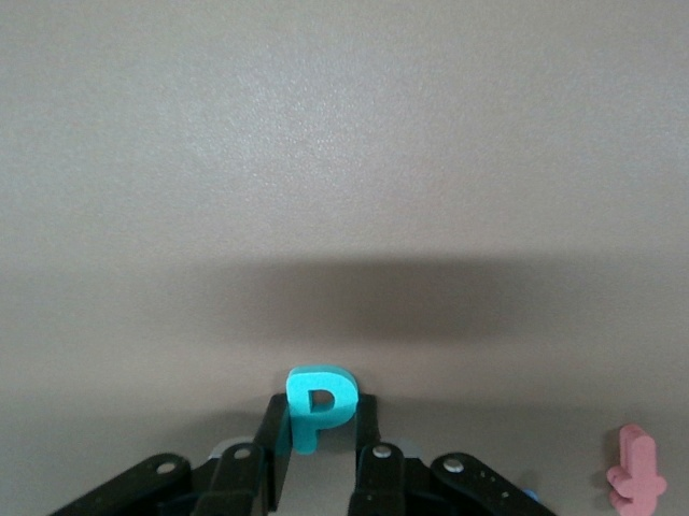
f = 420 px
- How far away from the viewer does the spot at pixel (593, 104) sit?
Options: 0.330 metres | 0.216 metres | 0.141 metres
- 0.141 metres
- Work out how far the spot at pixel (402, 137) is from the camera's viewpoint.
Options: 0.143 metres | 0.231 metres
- 0.143 metres
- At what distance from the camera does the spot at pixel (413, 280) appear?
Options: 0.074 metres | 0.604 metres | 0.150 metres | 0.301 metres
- 0.150 metres
